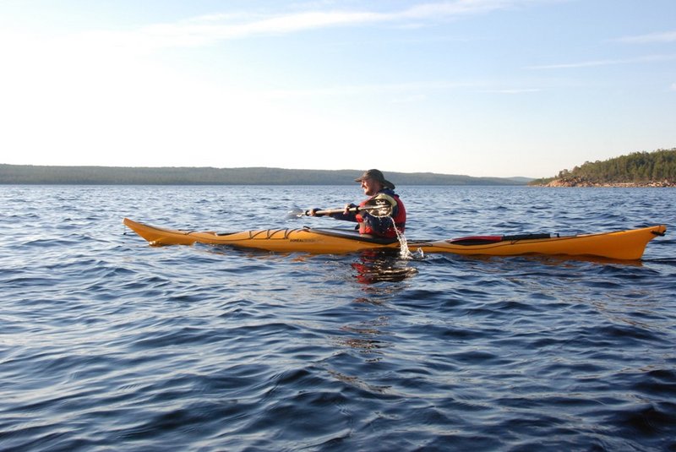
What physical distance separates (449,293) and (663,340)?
9.09 ft

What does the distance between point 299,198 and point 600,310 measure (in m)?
44.4

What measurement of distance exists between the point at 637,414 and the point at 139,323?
4.78 metres

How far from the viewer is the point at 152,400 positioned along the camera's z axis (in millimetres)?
4191

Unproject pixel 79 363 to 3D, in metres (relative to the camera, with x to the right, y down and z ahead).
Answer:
(-2.17, 1.16, 5.06)

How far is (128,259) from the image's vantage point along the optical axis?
11055 mm

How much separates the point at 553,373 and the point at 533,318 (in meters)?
1.82

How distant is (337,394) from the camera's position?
4.23m

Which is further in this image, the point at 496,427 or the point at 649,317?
the point at 649,317

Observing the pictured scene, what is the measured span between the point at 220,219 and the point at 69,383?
59.8ft

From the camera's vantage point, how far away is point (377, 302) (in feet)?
24.0

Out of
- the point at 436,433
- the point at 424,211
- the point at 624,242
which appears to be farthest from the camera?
the point at 424,211

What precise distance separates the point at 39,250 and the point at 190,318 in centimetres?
755

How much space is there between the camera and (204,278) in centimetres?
906

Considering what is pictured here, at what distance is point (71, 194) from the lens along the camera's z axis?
56.0 m

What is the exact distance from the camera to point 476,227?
61.1 ft

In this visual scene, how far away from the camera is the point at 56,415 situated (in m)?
4.02

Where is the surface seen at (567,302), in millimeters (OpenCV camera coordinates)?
(2748, 911, 7195)

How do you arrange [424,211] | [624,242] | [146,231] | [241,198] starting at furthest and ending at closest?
1. [241,198]
2. [424,211]
3. [146,231]
4. [624,242]

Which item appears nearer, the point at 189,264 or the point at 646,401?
the point at 646,401

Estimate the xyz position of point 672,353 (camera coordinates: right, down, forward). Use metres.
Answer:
(2.82, 1.08, 5.07)

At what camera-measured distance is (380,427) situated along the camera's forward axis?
3703 millimetres
